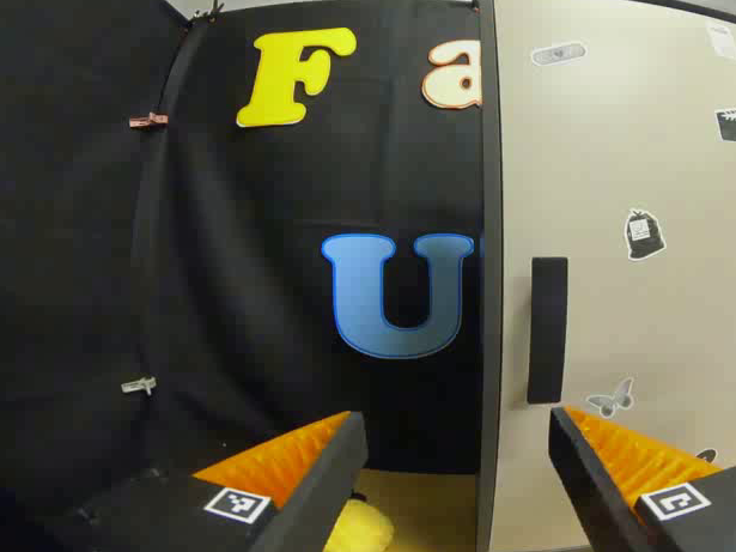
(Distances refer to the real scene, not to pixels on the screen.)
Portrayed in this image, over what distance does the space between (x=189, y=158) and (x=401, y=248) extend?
0.55 meters

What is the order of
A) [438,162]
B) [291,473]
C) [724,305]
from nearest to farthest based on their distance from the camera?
[291,473]
[724,305]
[438,162]

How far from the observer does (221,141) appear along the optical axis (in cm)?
80.1

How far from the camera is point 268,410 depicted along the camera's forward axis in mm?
838

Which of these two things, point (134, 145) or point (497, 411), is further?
point (134, 145)

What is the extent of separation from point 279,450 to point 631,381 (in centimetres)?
31.3

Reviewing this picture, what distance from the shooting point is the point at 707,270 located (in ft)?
0.80

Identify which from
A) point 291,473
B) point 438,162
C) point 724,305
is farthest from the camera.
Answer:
point 438,162

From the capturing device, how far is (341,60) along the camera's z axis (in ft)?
2.50

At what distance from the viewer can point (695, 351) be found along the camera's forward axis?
255 mm

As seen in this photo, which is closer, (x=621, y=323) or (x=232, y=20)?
(x=621, y=323)

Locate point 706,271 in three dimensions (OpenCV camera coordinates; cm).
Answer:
(29.9, 0.6, 24.4)

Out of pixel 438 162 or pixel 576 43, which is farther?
pixel 438 162

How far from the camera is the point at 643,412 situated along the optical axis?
0.28m

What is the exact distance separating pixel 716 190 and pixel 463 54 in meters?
0.74

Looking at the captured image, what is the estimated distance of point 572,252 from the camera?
28.4cm

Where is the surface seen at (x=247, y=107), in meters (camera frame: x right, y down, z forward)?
(-0.304, -0.428, 0.788)

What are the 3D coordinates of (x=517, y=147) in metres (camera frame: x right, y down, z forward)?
(0.124, -0.123, 0.289)

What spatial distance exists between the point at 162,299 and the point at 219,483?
2.793 ft

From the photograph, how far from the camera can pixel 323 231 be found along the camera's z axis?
0.78 m

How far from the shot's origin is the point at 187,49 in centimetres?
79.3

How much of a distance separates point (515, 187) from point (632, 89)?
165 mm

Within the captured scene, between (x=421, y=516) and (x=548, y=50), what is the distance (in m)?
0.87
